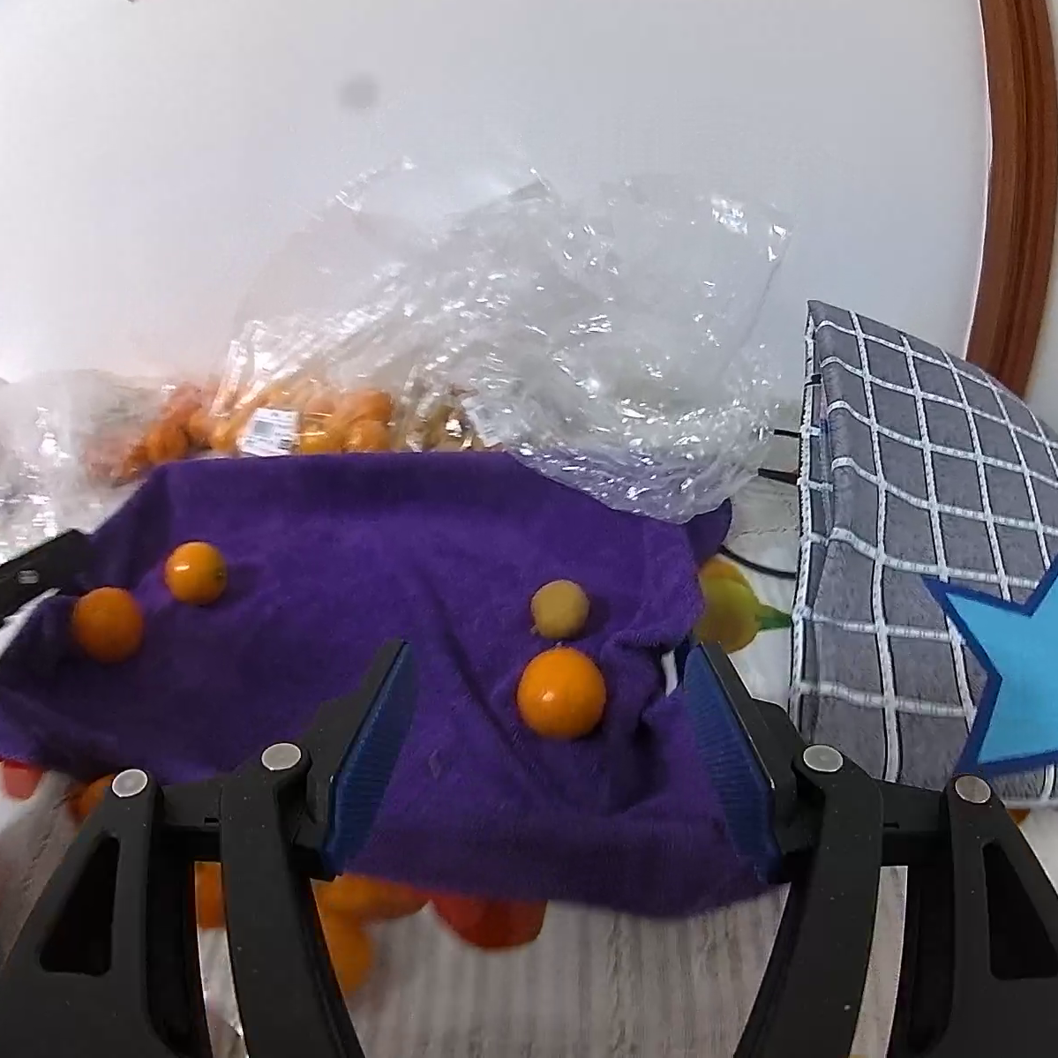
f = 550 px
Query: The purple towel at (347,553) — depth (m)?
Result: 0.282 m
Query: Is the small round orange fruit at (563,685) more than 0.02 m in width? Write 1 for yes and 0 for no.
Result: 1
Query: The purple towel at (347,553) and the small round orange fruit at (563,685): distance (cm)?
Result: 15.7 cm
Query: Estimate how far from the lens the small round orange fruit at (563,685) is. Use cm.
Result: 18.2 cm
